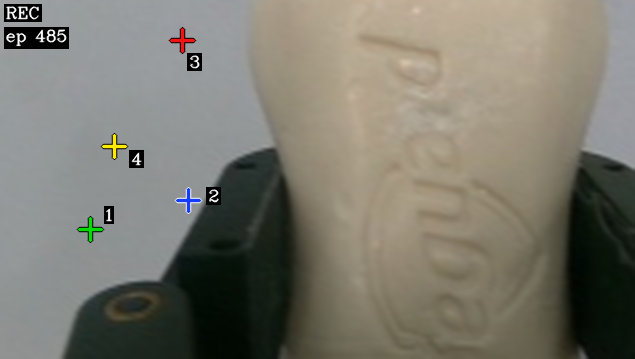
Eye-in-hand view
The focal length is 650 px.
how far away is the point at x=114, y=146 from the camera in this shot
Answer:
Roughly 170 millimeters.
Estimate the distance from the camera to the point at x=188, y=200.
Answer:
Around 165 millimeters.
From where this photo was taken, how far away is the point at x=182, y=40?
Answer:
I'd say 172 millimeters.
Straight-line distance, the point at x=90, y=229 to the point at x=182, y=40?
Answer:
Straight line: 54 millimeters.
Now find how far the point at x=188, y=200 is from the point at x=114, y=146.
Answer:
Just about 24 millimeters.
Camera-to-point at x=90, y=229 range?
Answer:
About 167 millimeters.
